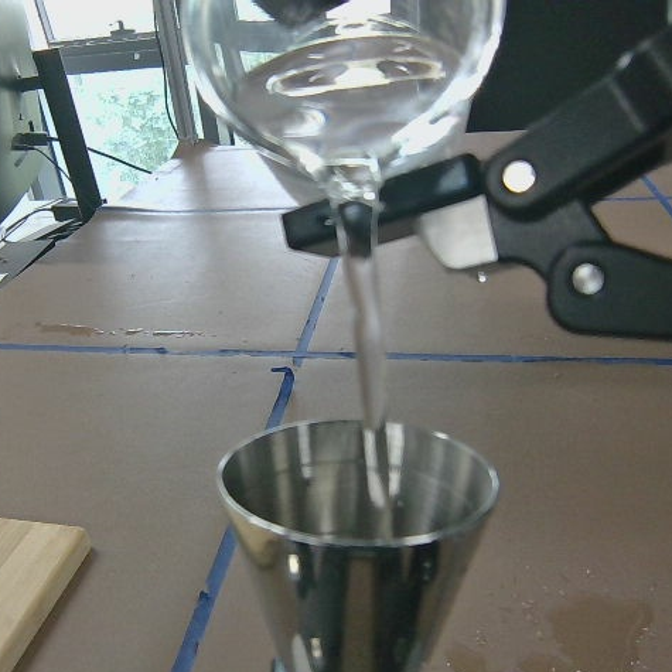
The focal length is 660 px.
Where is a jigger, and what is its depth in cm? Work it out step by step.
Pixel: (341, 601)
Edge pixels: (242, 549), (473, 549)
Size in pixels = 473 - 242 = 231 px
Physical size ≈ 6.7 cm
Distance from the camera = focal length × physical size / size in pixels = 660 × 6.7 / 231 = 19.1 cm
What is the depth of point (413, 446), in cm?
23.1
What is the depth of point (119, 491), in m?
0.462
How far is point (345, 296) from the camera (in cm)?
69.4
